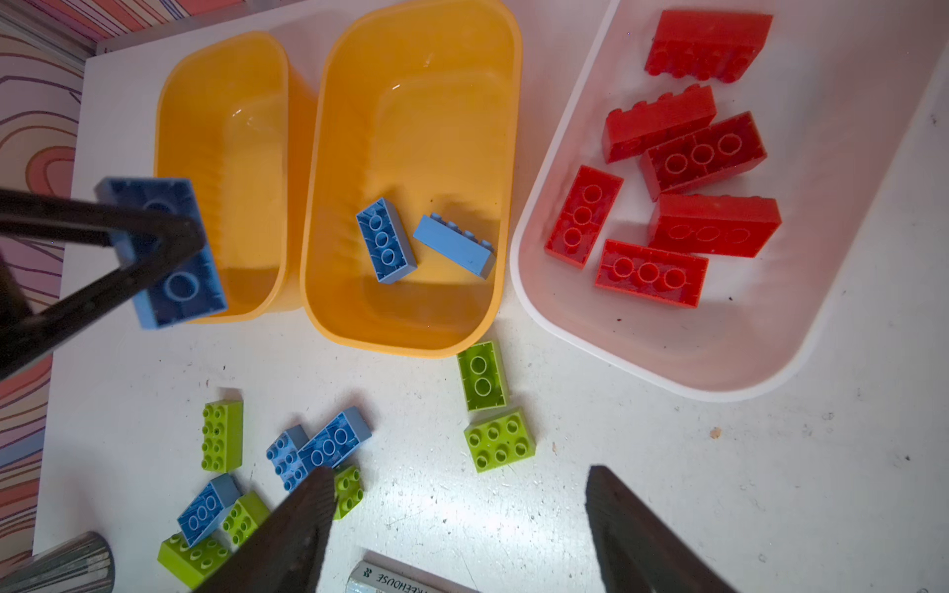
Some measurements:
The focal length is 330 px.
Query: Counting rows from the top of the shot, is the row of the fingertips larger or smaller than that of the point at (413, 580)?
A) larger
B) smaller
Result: B
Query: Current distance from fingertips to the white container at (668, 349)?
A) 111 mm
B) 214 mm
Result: B
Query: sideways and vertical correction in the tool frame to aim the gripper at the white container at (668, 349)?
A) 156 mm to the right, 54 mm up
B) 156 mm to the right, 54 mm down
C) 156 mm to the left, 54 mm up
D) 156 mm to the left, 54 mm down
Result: B
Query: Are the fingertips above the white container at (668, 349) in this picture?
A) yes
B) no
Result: B
